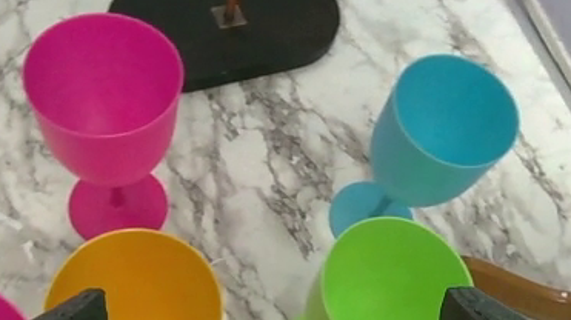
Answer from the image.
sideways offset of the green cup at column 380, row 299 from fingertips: Right 5.8 centimetres
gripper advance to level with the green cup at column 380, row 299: 12.5 centimetres
